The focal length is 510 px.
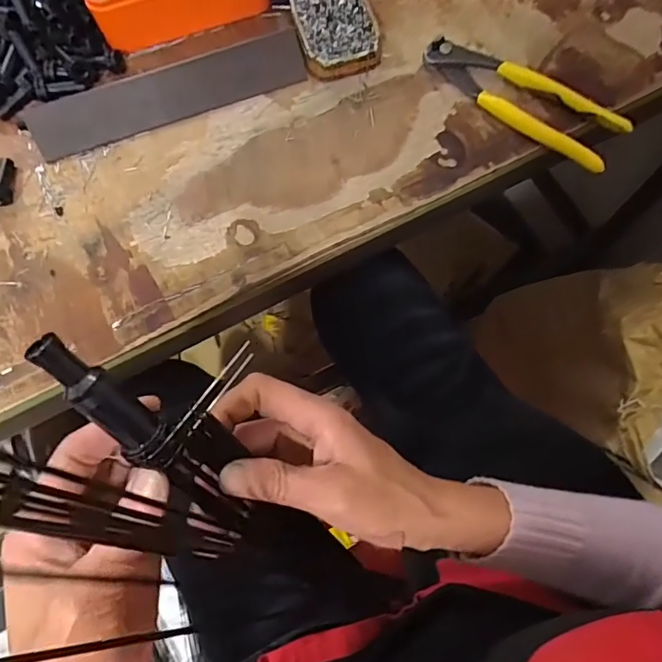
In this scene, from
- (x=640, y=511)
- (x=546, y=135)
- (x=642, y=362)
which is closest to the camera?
(x=640, y=511)

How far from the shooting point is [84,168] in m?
0.400

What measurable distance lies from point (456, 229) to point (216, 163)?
76.4 cm

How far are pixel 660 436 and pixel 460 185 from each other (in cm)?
26.1

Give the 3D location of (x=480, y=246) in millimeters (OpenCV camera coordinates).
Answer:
(312, -176, 1065)

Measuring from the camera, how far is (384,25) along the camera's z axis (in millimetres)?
426

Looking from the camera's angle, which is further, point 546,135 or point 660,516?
point 546,135

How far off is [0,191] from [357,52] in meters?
0.293

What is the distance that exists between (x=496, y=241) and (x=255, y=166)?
76.9 centimetres

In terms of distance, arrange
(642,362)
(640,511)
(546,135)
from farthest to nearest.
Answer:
(642,362) > (546,135) > (640,511)

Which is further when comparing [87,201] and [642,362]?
[642,362]

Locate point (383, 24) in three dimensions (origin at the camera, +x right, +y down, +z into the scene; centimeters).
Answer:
(4.4, -25.7, 42.6)

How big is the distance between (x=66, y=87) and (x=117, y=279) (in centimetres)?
16.9

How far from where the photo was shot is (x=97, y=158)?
403 mm

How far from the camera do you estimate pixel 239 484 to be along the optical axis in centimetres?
25.0

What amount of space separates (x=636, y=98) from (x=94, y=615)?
1.589 feet

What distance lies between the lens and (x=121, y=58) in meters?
0.414

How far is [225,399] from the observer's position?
0.265 metres

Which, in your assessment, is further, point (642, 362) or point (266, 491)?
point (642, 362)

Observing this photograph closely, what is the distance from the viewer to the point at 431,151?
392 mm

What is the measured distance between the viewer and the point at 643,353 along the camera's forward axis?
1.520 ft

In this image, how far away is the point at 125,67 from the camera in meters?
0.420

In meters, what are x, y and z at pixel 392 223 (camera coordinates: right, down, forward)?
(0.047, -0.082, 0.386)
